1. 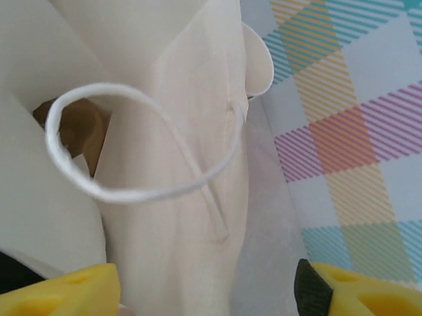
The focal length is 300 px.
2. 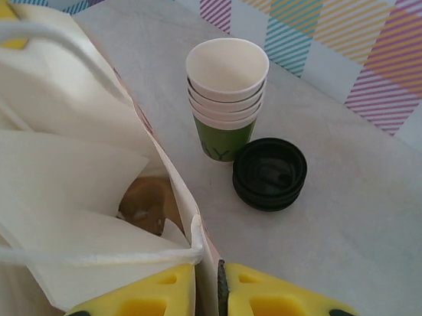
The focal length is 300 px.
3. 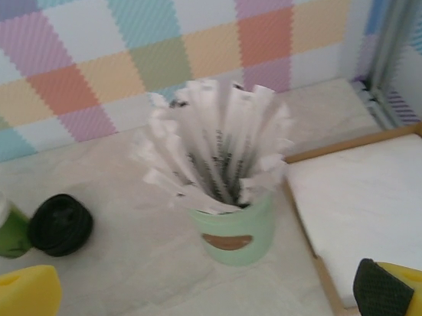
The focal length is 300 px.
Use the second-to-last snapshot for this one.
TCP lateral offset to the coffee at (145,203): 7.3 centimetres left.
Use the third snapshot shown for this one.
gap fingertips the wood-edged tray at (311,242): 31.2 centimetres.
